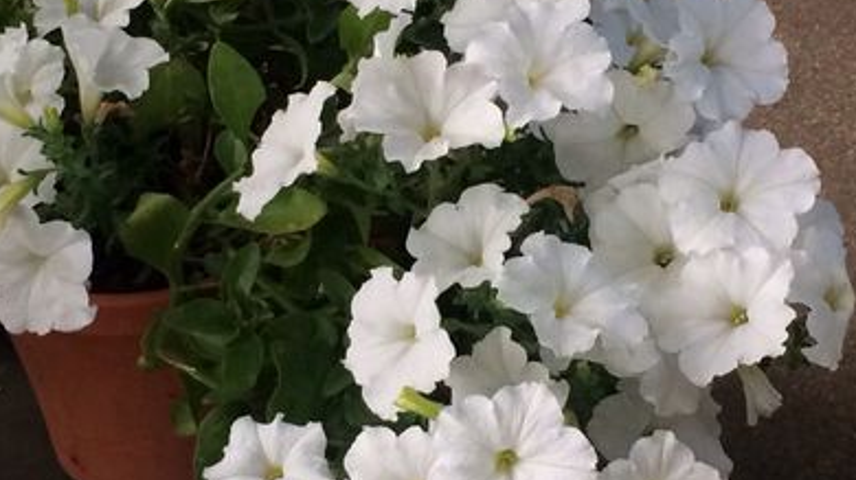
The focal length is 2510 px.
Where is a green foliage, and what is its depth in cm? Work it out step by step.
Pixel: (233, 88)
Edges: (222, 42), (244, 136)
Span in the image = √((244 − 222)² + (136 − 42)²) = 97 px
Physical span ≈ 4.5 cm
Depth = focal length × physical span ÷ span in the image = 2510 × 4.5 ÷ 97 = 116.4 cm
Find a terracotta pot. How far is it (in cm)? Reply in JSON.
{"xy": [110, 404], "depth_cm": 133.0}
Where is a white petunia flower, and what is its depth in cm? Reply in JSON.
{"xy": [508, 465], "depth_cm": 102.6}
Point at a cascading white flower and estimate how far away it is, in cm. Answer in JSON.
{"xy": [538, 286], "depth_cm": 105.4}
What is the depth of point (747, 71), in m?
1.124
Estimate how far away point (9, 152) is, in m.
1.129
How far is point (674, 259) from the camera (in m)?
1.084
